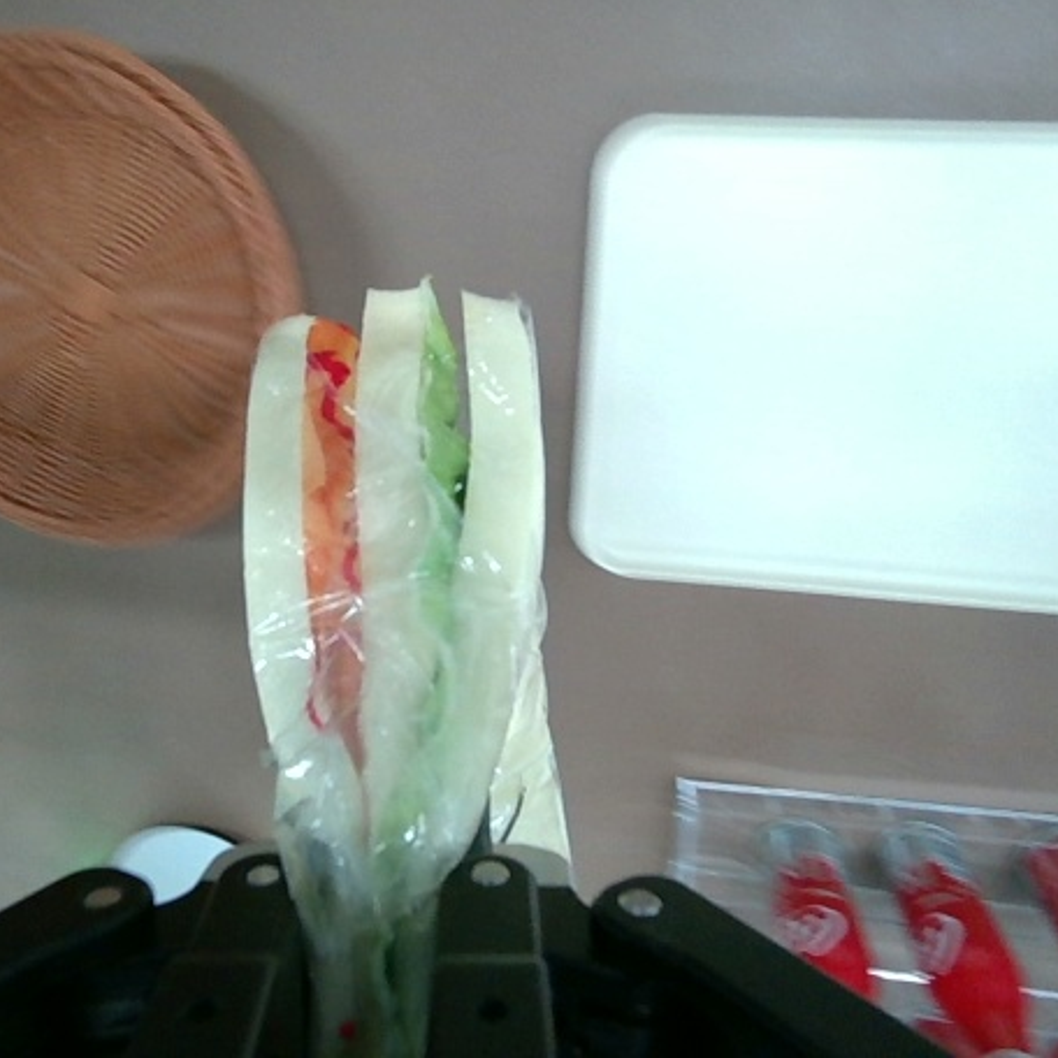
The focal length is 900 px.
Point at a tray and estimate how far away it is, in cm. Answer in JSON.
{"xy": [906, 365], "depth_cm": 50.6}
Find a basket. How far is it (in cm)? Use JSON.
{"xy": [54, 267], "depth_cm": 56.1}
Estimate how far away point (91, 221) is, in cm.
54.6
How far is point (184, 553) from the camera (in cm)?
63.0
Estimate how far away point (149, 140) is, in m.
0.520
